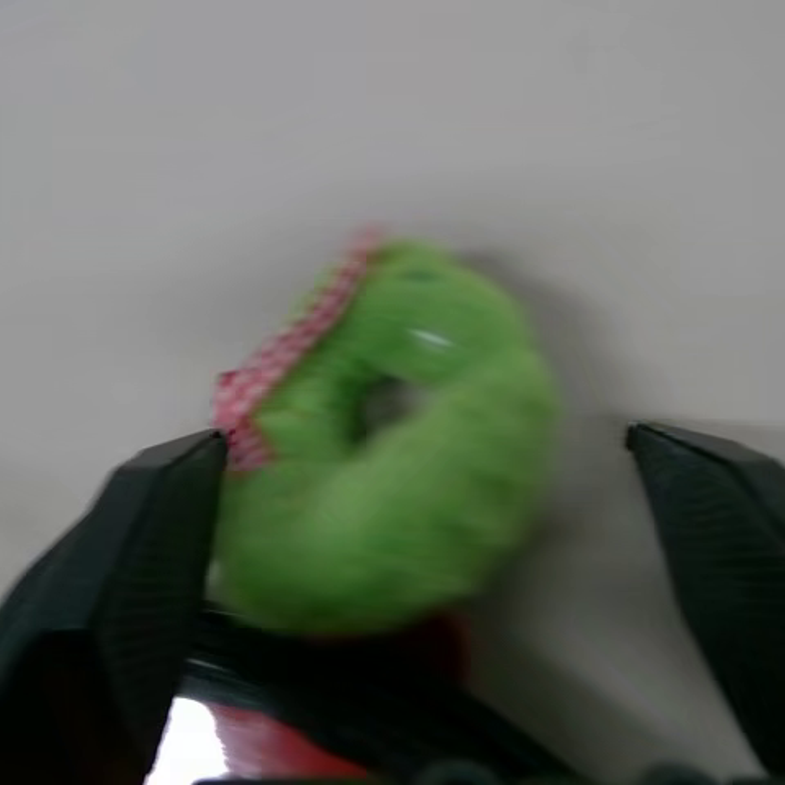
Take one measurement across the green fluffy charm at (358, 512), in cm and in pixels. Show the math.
Physical span ≈ 6.6 cm
Endpoints: (269, 628), (517, 307)
Span in the image = √((517 - 269)² + (628 - 307)²) = 406 px
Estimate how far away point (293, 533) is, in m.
0.093
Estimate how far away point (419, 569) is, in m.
0.093
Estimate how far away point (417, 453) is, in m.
0.100
